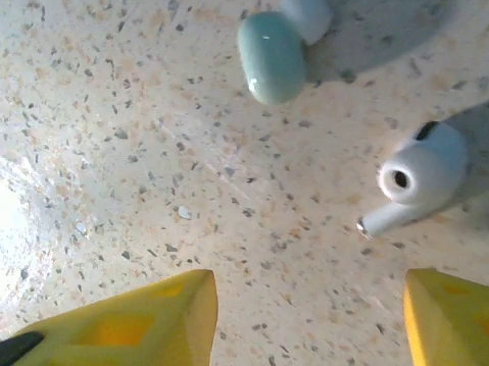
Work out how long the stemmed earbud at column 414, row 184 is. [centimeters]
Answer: about 3.4 cm
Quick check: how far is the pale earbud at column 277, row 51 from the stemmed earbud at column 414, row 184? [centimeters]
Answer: about 4.2 cm
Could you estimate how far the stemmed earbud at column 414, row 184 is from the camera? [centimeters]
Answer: about 8.8 cm
